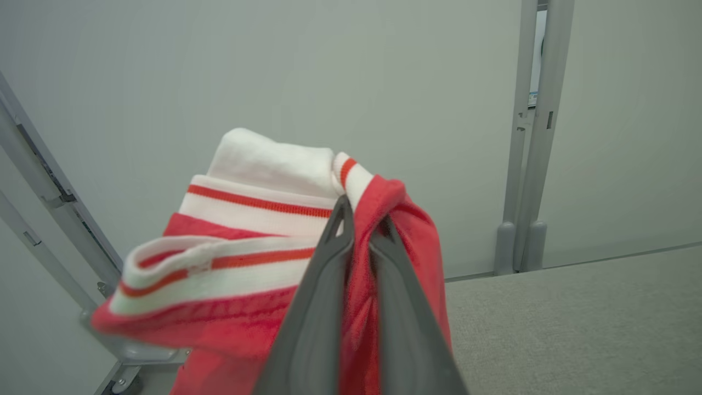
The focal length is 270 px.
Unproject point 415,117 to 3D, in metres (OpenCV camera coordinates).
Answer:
(0.126, -0.138, 0.519)

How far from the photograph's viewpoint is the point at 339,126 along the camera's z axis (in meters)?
0.529

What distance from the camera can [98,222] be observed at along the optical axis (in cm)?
64.0

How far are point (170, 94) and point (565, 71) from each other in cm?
73.0

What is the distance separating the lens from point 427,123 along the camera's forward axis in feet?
1.717

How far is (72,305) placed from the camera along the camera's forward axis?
1.919ft

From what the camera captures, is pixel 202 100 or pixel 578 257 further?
pixel 578 257

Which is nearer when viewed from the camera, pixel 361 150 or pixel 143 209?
pixel 361 150

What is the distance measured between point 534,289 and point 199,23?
2.149ft

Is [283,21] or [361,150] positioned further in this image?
[361,150]

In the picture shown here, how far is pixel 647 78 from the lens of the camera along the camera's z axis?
464 mm

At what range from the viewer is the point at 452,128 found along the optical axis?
1.730 ft

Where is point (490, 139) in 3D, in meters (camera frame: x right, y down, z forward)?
(0.281, -0.098, 0.535)

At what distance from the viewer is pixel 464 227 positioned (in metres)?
0.632

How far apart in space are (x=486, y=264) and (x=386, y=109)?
0.476 m

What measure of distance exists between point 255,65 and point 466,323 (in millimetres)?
518

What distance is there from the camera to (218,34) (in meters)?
0.459

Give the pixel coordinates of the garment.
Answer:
(247, 230)
